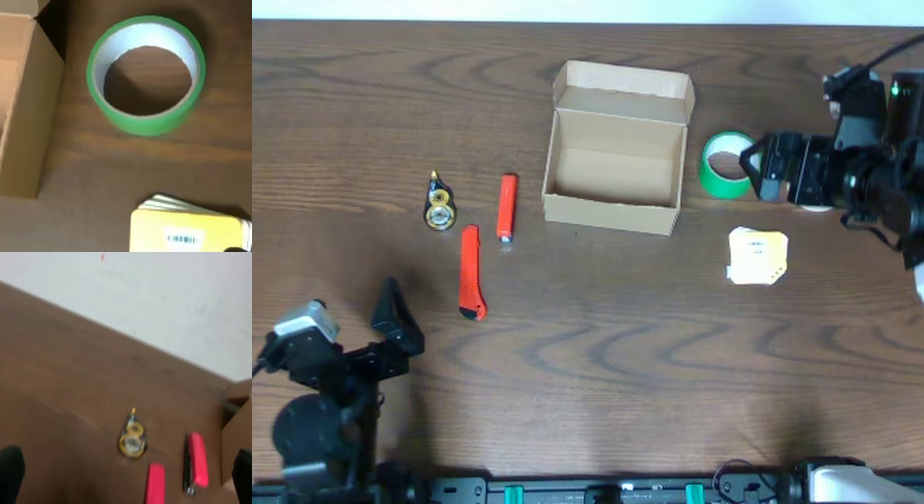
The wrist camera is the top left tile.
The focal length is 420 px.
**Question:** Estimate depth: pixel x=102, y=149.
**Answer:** 375 millimeters

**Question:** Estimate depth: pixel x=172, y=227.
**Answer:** 341 millimeters

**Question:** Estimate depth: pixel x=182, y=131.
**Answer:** 373 millimeters

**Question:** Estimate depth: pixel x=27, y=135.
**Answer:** 321 millimeters

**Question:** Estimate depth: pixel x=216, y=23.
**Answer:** 388 millimeters

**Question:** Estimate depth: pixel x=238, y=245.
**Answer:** 336 millimeters

